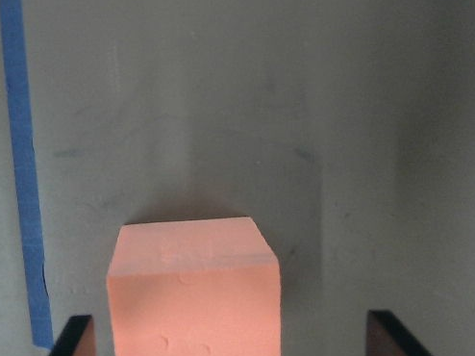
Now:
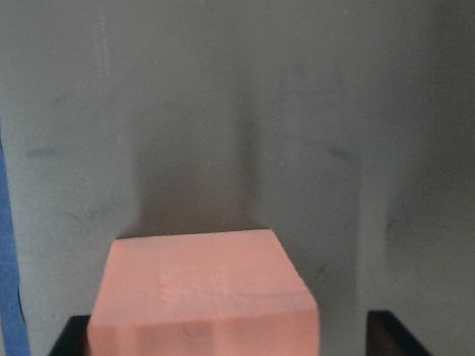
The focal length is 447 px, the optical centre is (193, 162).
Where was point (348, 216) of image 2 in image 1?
[313, 206]
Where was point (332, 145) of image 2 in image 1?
[298, 148]
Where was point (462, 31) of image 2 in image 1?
[398, 57]
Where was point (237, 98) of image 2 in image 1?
[222, 110]
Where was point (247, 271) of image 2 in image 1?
[228, 243]
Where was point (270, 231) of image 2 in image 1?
[249, 218]
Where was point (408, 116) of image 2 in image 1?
[358, 125]
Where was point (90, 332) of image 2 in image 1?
[108, 282]
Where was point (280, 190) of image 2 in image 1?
[257, 185]
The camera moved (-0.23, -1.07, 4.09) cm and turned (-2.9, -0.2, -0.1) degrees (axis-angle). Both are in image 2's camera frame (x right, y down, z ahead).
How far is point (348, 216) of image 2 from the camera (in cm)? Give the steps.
Same point in image 1: (313, 206)
Lens distortion: small
Corrected for the turn = (313, 206) rotated by (2.9, 0.2, 0.1) degrees = (314, 183)
Disparity in x = 314 - 348 = -34 px
Pixels from centre = 314 - 193 = 121 px
Depth = (focal length × move right - pixels from centre × move ahead) / disparity = (447 × (-0.23) - 121 × 4.09) / (-34) = (-102.81 - 494.89) / (-34) = -597.7 / (-34) = 17.6 cm
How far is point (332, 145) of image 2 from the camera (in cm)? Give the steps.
Same point in image 1: (298, 148)
Lens distortion: small
Corrected for the turn = (298, 148) rotated by (2.9, 0.2, 0.1) degrees = (300, 125)
Disparity in x = 300 - 332 = -32 px
Pixels from centre = 300 - 193 = 107 px
Depth = (focal length × move right - pixels from centre × move ahead) / disparity = (447 × (-0.23) - 107 × 4.09) / (-32) = (-102.81 - 437.63) / (-32) = -540.44 / (-32) = 16.9 cm
